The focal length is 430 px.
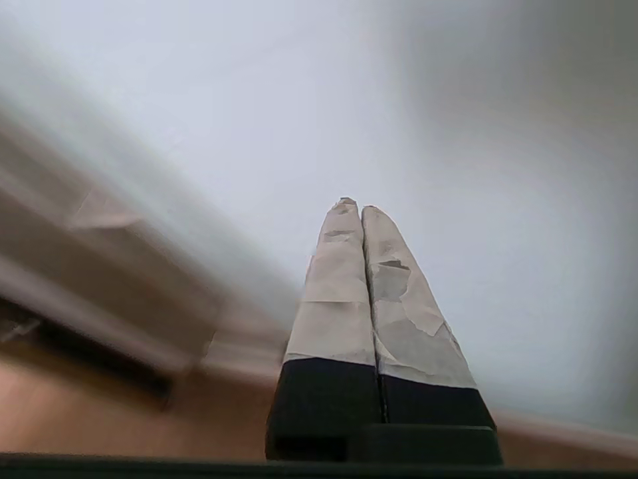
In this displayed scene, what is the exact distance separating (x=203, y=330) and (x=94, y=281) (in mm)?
318

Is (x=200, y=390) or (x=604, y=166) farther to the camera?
(x=200, y=390)

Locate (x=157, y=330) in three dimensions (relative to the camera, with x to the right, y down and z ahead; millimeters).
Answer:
(-360, 205, 952)

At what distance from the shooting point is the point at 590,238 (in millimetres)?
334

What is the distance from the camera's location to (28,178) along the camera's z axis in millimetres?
703

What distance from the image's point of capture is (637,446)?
2.114 ft

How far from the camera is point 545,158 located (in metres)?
0.279

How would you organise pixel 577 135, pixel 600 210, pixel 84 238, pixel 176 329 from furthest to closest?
pixel 176 329 → pixel 84 238 → pixel 600 210 → pixel 577 135

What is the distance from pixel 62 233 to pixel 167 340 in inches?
13.28

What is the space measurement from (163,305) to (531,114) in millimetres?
886

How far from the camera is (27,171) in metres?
0.696

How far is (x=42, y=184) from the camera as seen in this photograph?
2.377 feet

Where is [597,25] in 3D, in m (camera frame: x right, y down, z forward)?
(0.133, -0.102, 0.202)

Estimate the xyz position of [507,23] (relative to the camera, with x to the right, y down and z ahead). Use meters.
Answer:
(0.096, -0.110, 0.216)

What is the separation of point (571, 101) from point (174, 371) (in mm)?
1082

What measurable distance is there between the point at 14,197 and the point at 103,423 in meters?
0.759

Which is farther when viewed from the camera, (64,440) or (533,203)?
(64,440)

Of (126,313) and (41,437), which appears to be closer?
(126,313)

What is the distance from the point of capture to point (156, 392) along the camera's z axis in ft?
3.586

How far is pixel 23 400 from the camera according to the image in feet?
4.496

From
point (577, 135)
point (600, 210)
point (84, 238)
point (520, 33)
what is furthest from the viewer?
point (84, 238)

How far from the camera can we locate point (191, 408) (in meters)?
1.092

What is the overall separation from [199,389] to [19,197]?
645 mm
